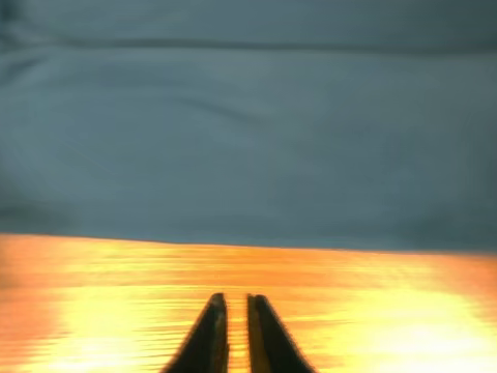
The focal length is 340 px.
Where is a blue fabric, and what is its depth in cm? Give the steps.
Location: (221, 144)
Opposite edges: (235, 47), (235, 244)
Span in the image = 244 - 47 = 197 px
Real span ≈ 16.9 cm
Depth = focal length · real span / span in the image = 340 · 16.9 / 197 = 29.2 cm
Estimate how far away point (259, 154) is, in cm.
29.0
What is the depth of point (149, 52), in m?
0.283
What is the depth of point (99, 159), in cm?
28.8
